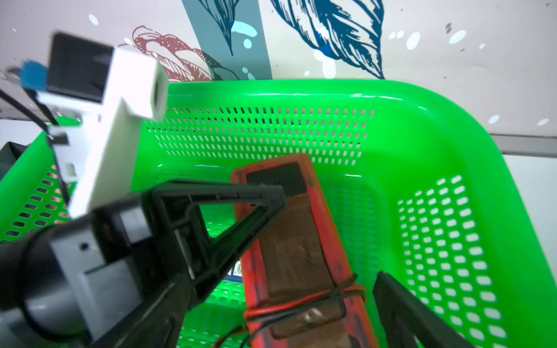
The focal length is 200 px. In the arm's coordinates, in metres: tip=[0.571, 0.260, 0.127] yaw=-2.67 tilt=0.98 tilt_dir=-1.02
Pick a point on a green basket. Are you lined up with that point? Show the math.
Green basket: pixel (422, 127)
Spot straight below the gripper: (288, 285)
Gap right in the picture: about 0.113 m
Gap up in the picture: about 0.107 m
Picture right, in the arm's axes = (cos(yaw), sin(yaw)) = (cos(-2.67), sin(-2.67)) = (-0.891, -0.454)
Picture up, in the arm's axes = (-sin(yaw), cos(yaw)) = (0.454, -0.891)
Move = gap right * picture right + gap up * picture up = 0.113 * (-0.891, -0.454) + 0.107 * (0.454, -0.891) = (-0.052, -0.147) m
Goal = tip + move = (0.571, 0.260) + (-0.052, -0.147) = (0.519, 0.113) m
Distance to move = sqrt((-0.052)^2 + (-0.147)^2) = 0.156 m
Lined up (within 0.02 m)? 0.156 >= 0.02, so no
